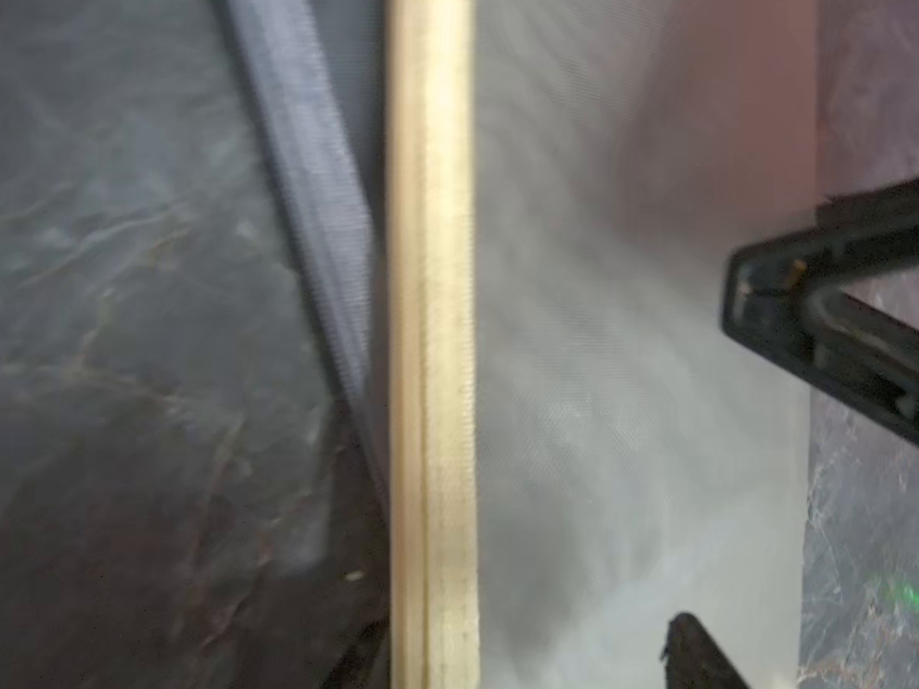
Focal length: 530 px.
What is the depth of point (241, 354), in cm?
9.4
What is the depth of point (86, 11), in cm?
8.3
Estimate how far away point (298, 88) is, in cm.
9.8
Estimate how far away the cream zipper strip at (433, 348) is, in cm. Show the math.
True size ~ 1.6 cm
Opposite edges: (389, 348), (475, 348)
Apparent size = 475 - 389 = 86 px
Depth = focal length * true size / apparent size = 530 * 1.6 / 86 = 9.9 cm
